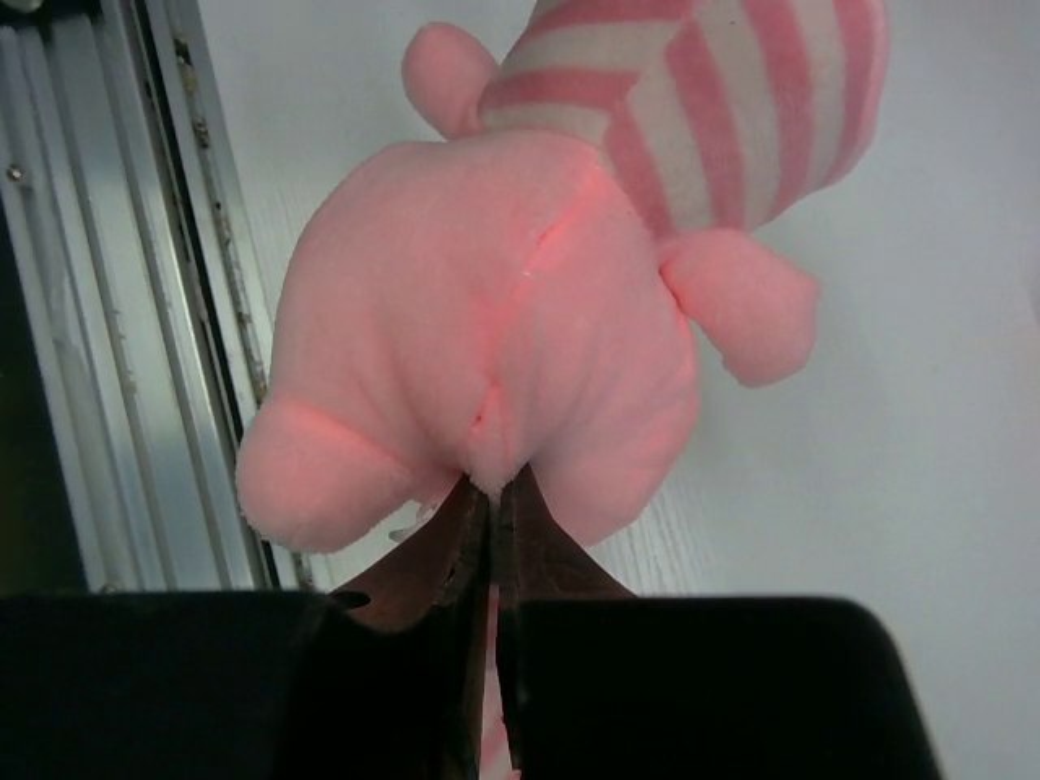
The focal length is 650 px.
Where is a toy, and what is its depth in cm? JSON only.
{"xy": [496, 288], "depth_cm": 12.8}
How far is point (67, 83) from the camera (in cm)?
36.6
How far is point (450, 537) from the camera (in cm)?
9.7
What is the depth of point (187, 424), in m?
0.35
